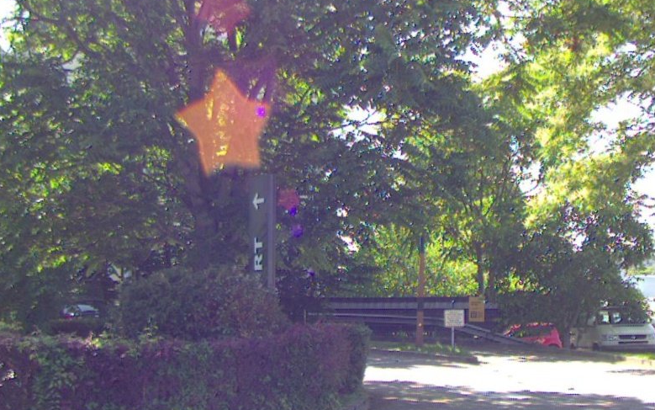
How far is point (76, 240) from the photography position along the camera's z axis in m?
13.0

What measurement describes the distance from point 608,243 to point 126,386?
22.2 m

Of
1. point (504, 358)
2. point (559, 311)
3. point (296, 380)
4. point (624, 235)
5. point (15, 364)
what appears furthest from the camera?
point (559, 311)

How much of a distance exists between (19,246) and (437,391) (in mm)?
6916

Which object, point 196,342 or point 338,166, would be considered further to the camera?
point 338,166

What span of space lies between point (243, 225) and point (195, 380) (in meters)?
3.07

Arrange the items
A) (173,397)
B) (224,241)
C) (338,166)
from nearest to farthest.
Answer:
(173,397) < (338,166) < (224,241)

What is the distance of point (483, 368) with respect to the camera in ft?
59.0

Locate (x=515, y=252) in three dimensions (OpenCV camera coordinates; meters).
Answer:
(5.98, 1.49, 26.39)

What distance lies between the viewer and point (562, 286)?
25.4m

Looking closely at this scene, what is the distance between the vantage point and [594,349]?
22911 millimetres

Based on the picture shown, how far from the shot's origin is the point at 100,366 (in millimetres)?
7289

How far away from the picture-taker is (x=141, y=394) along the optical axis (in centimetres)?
750

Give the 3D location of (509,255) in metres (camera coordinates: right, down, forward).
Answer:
(5.70, 1.54, 26.01)

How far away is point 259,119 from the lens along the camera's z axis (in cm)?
1166

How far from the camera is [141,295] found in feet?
28.2

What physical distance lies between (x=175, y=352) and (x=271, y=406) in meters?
1.17

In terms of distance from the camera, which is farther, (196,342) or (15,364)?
(196,342)

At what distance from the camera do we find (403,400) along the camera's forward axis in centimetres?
1173

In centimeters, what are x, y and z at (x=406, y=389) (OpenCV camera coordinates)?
(131, 291, 1334)

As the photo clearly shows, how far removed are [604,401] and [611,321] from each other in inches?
577

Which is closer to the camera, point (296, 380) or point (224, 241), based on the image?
point (296, 380)

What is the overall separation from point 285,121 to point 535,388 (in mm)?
6148
